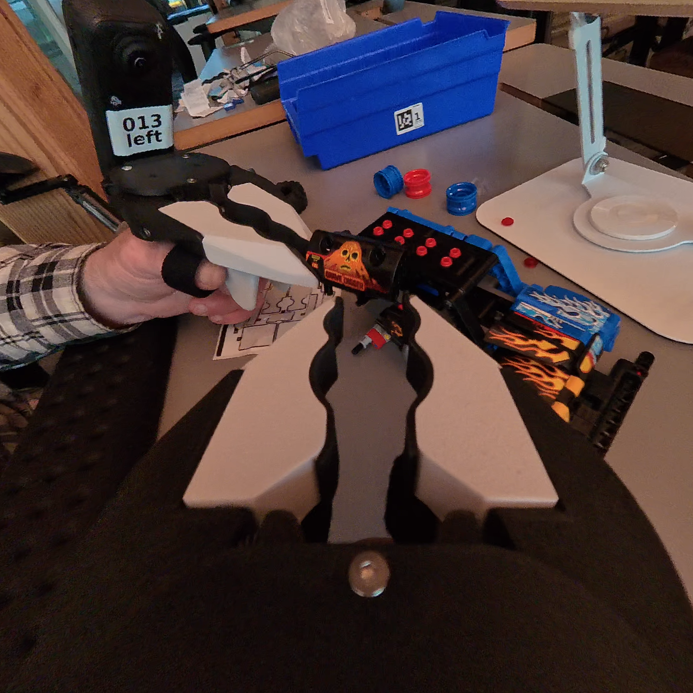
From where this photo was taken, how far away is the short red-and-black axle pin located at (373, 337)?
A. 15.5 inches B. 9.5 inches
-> B
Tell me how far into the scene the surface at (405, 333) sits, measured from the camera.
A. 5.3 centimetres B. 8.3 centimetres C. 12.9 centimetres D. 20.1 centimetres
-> C
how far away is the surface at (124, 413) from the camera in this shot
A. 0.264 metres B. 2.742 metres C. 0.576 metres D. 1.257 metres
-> A
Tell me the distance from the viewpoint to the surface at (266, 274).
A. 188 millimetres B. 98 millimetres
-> A
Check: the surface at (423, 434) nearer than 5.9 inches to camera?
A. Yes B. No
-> A
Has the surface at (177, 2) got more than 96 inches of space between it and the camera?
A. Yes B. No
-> A
